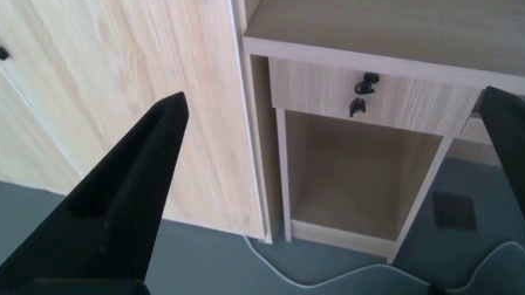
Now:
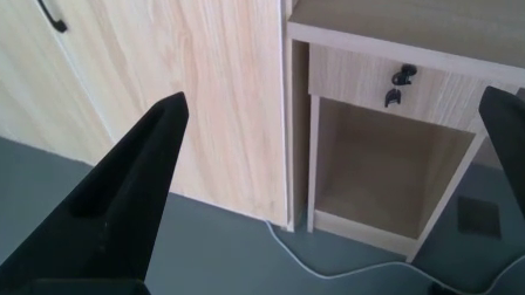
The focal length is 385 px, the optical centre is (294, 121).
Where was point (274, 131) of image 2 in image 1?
[241, 147]
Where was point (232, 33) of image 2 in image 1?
[187, 51]
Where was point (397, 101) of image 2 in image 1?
[362, 110]
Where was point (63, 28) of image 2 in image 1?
[5, 55]
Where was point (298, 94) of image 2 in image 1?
[261, 108]
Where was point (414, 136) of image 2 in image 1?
[385, 136]
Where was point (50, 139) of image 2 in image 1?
[7, 170]
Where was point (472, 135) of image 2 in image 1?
[440, 137]
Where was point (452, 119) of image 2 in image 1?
[419, 124]
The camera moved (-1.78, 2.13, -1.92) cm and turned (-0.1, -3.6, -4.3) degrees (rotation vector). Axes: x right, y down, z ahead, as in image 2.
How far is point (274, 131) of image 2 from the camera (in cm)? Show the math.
In image 1: (241, 147)
Lens distortion: small
With the camera's turn undone = (241, 147) rotated by (0.1, 3.6, 4.3) degrees = (264, 143)
Parallax in y = 143 - 131 = 12 px
Pixels from centre = 143 - 121 = 22 px
Depth = (focal length · move down - pixels from centre · move ahead) / parallax = (385 · 2.13 - 22 · (-1.92)) / 12 = (820.05 - (-42.24)) / 12 = 862.29 / 12 = 71.9 cm
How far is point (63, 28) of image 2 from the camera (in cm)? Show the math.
In image 1: (5, 55)
Lens distortion: small
With the camera's turn undone = (5, 55) rotated by (0.1, 3.6, 4.3) degrees = (46, 37)
Parallax in x = 46 - 63 = -17 px
Pixels from centre = 46 - 294 = -248 px
Depth = (focal length · move right - pixels from centre · move ahead) / parallax = (385 · (-1.78) - (-248) · (-1.92)) / (-17) = (-685.3 - 476.16) / (-17) = -1161.46 / (-17) = 68.3 cm
